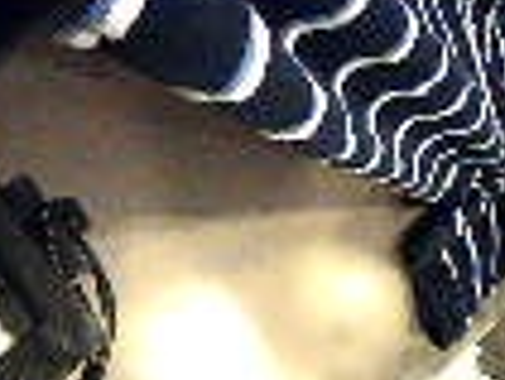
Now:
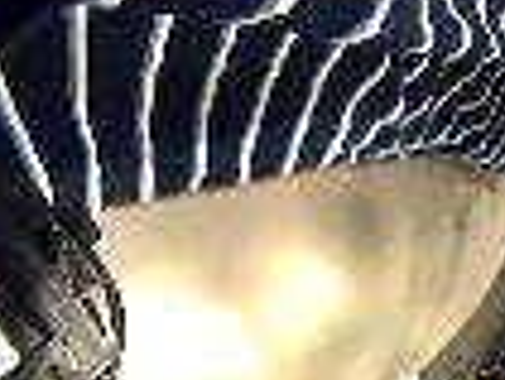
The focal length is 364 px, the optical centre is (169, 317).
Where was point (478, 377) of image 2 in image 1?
out of view
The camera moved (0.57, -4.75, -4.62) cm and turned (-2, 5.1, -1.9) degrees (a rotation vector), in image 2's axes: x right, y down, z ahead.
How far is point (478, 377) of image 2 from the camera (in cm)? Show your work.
Same point in image 1: out of view, so can't triangulate
Depth by eye ≈ 217.2 cm
